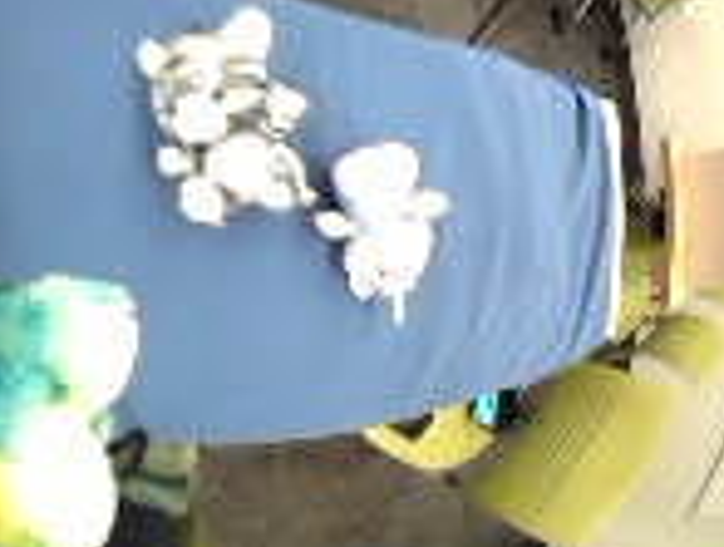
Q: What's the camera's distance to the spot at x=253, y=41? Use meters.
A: About 0.239 m
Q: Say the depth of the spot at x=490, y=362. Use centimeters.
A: About 52.3 cm
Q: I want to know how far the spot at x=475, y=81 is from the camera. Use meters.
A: About 0.437 m
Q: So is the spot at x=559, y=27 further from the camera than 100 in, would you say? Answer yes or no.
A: No
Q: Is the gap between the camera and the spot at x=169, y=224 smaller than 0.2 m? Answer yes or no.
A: No
